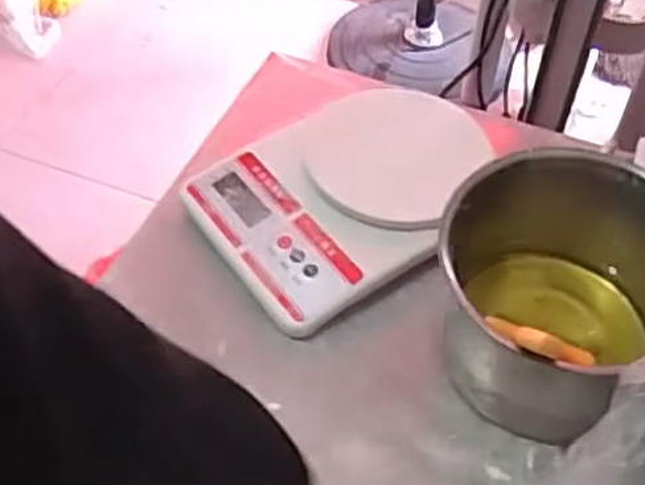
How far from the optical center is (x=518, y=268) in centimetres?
55.0

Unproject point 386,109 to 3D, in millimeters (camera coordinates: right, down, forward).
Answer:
(49, -100, 605)

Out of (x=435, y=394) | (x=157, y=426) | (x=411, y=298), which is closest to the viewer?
(x=157, y=426)

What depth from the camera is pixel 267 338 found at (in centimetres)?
53.5

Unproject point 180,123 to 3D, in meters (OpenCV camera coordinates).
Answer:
(-0.336, -0.287, 1.985)

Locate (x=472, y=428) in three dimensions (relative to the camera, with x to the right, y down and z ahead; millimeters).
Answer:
(93, 115, 496)

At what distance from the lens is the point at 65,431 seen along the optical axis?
0.929ft

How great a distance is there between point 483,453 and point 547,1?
1.674 feet

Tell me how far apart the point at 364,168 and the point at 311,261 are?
12.7cm

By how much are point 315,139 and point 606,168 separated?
240mm

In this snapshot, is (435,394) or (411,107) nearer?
(435,394)

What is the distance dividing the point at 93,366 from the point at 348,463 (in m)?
0.253

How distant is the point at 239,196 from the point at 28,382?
1.058ft

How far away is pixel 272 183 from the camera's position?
1.911 ft

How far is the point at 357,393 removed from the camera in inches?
20.14

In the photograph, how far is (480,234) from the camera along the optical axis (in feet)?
1.790

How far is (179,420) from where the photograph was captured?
28.4cm

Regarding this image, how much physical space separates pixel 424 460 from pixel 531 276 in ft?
0.485

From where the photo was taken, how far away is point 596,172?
19.12 inches

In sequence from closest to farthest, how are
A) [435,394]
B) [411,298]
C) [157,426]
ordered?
1. [157,426]
2. [435,394]
3. [411,298]

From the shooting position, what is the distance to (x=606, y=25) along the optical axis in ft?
2.598
